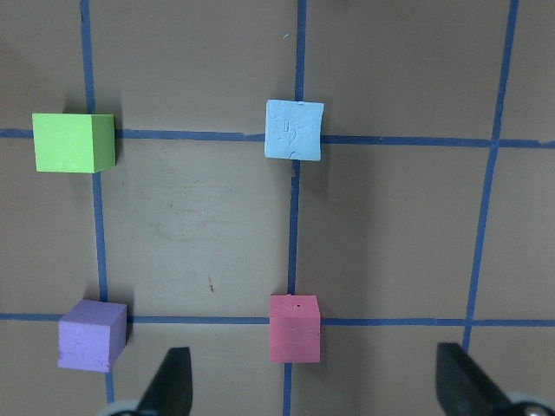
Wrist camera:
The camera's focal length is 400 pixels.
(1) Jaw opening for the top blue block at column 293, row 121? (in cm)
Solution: 5.6
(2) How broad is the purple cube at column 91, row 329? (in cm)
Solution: 7.9
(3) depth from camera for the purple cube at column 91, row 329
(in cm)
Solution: 46.0
